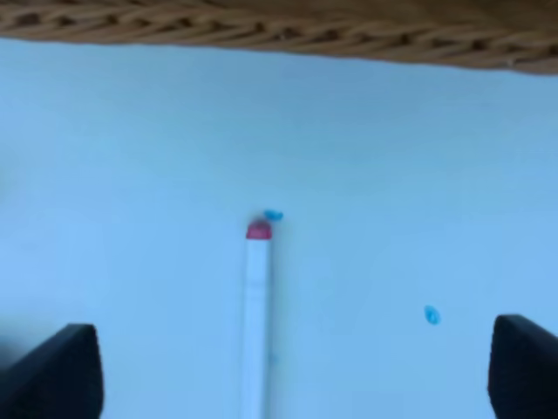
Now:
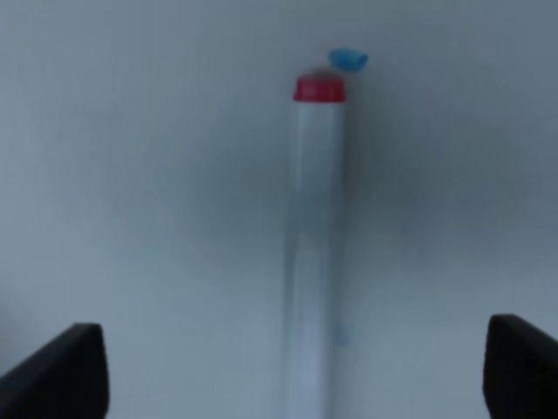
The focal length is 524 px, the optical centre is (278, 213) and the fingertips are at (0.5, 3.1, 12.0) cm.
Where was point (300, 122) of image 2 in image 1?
[249, 249]
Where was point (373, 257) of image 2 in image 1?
[290, 314]
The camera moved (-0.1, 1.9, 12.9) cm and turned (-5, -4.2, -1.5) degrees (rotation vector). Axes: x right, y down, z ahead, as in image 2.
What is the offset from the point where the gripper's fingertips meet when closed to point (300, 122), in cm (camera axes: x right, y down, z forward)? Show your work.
Same point in image 1: (249, 249)
Lens distortion: small
Without the rotation = (249, 249) rotated by (5, 4.2, 1.5) degrees = (287, 203)
Parallax in y = 203 − 122 = 81 px
Pixels from centre = 203 − 213 = -10 px
Depth = (focal length × move down − pixels from centre × move ahead) ÷ parallax = (524 × 1.9 − (-10) × 12.9) ÷ 81 = (995.6 − (-129)) ÷ 81 = 1124.6 ÷ 81 = 13.9 cm
Right of the camera = (x − centre x) × depth ÷ focal length = (300 − 278) × 13.9 ÷ 524 = 0.6 cm
Down from the camera = (y − centre y) × depth ÷ focal length = (122 − 213) × 13.9 ÷ 524 = -2.4 cm
From the fingertips = (right, down, depth) − fingertips = (0.6, -2.4, 13.9) − (0.5, 3.1, 12.0) = (0.1, -5.5, 1.9) cm
Between the fingers? no
